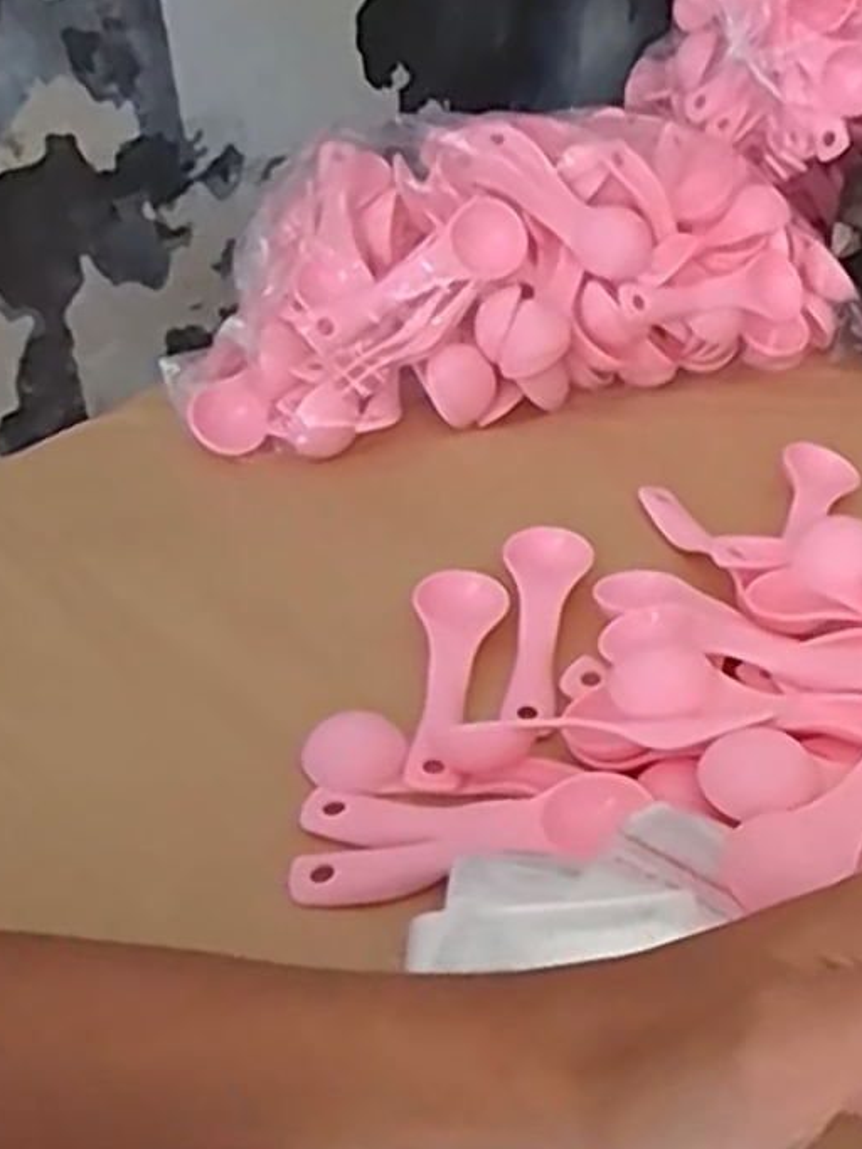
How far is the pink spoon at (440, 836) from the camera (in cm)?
37.6
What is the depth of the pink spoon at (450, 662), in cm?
43.6
